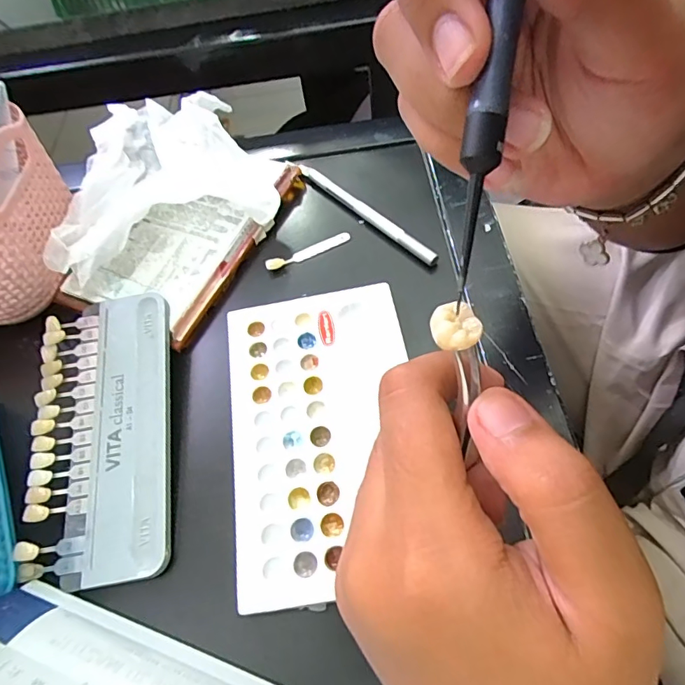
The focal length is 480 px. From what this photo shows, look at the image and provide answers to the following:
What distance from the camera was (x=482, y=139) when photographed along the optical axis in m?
0.10

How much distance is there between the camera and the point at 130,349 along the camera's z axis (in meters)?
0.26

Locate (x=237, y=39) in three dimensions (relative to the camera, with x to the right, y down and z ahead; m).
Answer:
(-0.077, -0.222, 0.350)

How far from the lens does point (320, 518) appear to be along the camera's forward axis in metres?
0.21

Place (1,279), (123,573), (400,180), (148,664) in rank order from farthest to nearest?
(400,180) > (1,279) > (123,573) > (148,664)

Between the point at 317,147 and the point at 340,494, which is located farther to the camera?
the point at 317,147

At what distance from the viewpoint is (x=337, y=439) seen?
228 mm

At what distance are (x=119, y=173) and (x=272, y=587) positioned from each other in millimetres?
253

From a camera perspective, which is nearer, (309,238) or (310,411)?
(310,411)

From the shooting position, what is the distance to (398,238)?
0.29 metres

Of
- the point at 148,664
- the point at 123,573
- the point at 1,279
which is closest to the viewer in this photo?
the point at 148,664

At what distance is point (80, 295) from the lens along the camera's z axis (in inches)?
11.21

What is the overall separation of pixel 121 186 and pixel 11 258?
0.07 meters

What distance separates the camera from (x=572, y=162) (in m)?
0.16

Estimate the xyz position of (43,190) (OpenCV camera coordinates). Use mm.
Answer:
(-174, -89, 279)

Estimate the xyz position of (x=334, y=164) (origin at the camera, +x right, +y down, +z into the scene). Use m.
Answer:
(-0.006, -0.128, 0.344)

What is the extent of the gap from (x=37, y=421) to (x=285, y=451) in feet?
0.42

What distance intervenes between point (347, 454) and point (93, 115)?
1.119 ft

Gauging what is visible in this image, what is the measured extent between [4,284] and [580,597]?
300 millimetres

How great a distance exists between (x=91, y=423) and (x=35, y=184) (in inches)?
5.59

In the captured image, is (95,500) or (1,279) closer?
(95,500)

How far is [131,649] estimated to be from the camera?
18.8 centimetres

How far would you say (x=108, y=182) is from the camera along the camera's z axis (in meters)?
0.29
